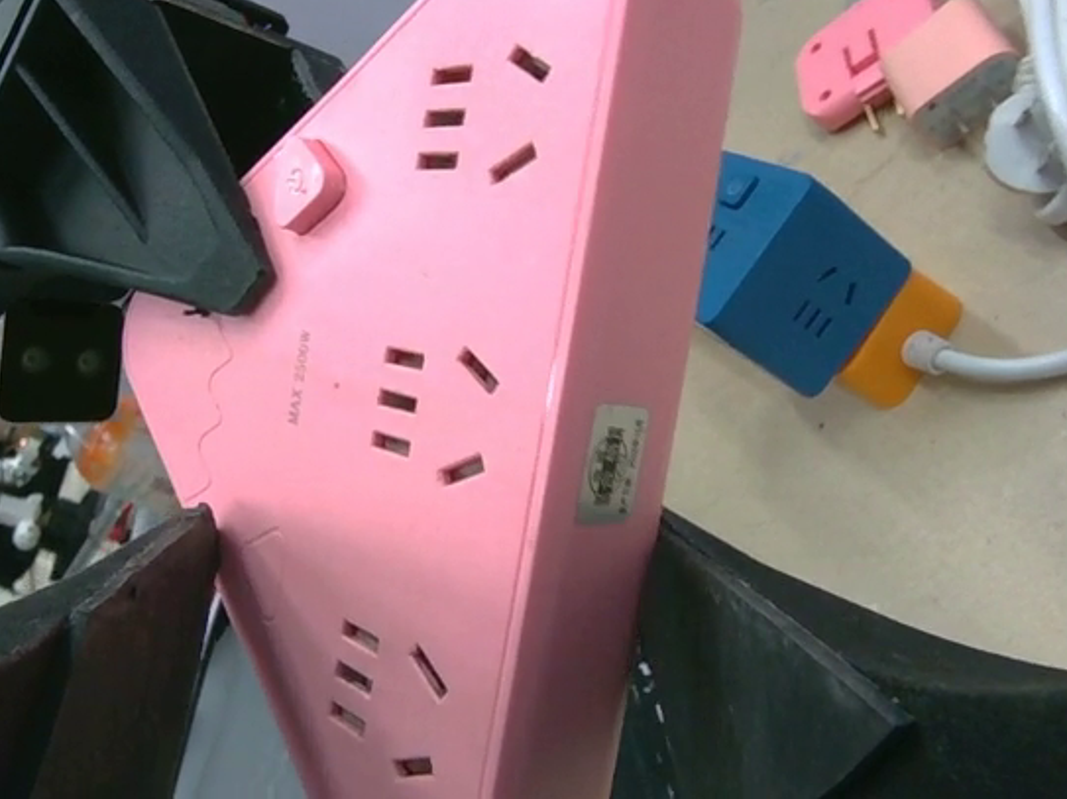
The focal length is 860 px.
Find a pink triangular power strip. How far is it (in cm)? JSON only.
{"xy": [411, 426], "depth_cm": 11.7}
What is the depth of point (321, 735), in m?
0.127
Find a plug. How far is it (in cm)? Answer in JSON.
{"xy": [950, 63], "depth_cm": 32.5}
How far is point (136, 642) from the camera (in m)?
0.102
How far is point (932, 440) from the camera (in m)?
0.297
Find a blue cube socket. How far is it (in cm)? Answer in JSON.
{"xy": [804, 273], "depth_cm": 28.2}
